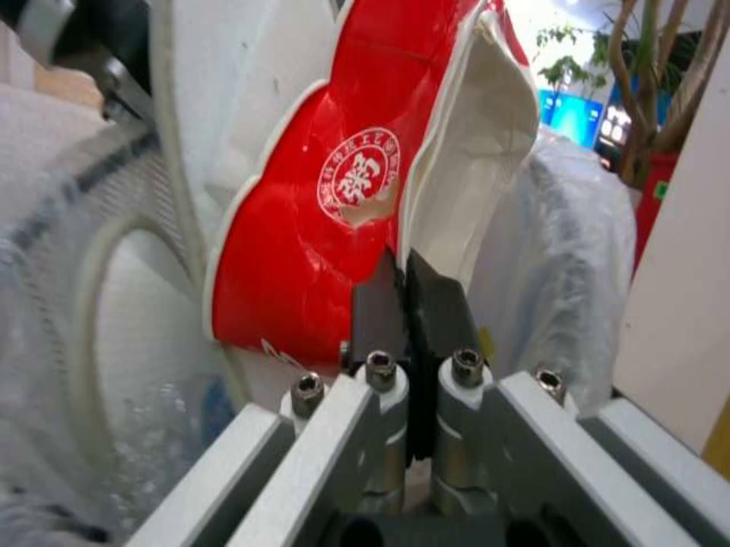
Question: what depth is the crushed red paper cup at (318, 197) at
Answer in inches. Answer in JSON.
Answer: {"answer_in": 6.3}

Question: What depth would a depth sensor at the camera report for the spot at pixel (388, 222), in inches? Answer in JSON.
Answer: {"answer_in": 5.8}

Question: For this image, determine the depth of the spot at pixel (317, 102). Answer in inches. Answer in JSON.
Answer: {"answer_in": 7.0}

Question: From the camera's point of view, which is nearer: the spot at pixel (214, 218) or the spot at pixel (252, 282)? Answer in JSON.
Answer: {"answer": "spot at pixel (252, 282)"}

Question: is the spot at pixel (264, 196) closer than 3 in to the camera
Answer in JSON.
Answer: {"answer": false}

Question: need distance the crushed red paper cup at (318, 197) to the spot at pixel (252, 282)
Answer in inches. Answer in JSON.
Answer: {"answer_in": 1.6}

